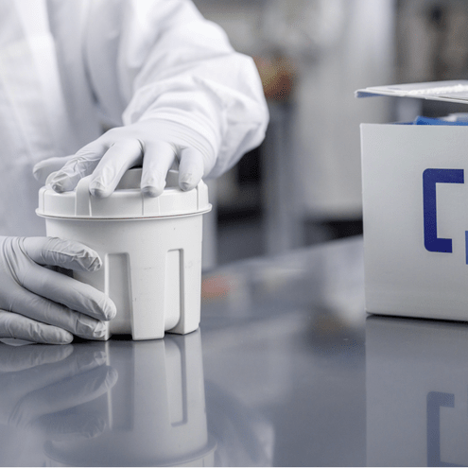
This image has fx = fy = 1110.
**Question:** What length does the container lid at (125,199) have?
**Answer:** 131 mm

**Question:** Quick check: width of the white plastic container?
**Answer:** 146 mm

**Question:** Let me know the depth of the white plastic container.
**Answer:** 858 mm

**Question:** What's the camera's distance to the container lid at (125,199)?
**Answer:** 845 mm

